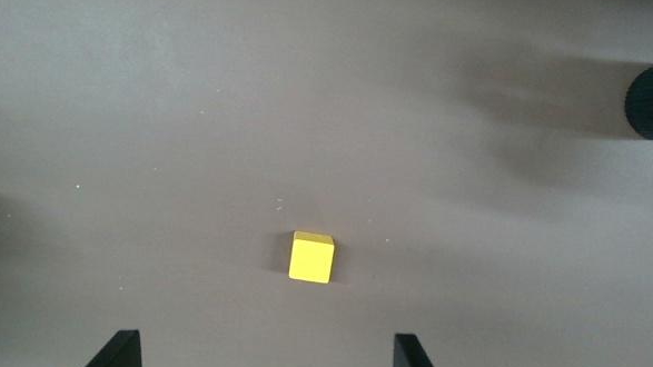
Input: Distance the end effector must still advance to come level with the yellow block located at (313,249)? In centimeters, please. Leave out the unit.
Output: 35.2
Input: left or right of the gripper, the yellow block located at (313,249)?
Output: right
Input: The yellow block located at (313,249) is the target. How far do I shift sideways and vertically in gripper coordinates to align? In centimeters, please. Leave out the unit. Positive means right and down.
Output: (3.0, 5.6)
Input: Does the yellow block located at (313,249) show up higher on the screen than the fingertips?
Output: yes
